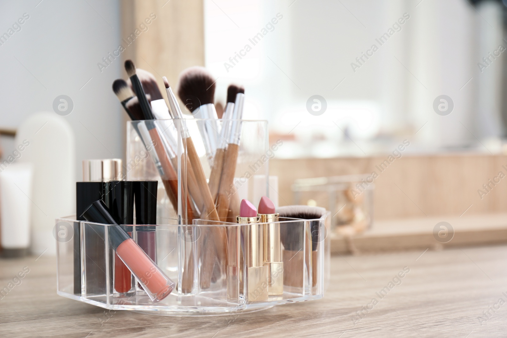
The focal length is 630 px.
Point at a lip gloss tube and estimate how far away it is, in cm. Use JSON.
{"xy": [123, 218], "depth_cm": 50.8}
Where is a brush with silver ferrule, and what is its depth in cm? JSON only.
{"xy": [199, 195], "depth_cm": 50.8}
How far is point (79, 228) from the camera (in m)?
0.52
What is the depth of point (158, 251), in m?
0.51
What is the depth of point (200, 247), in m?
0.50
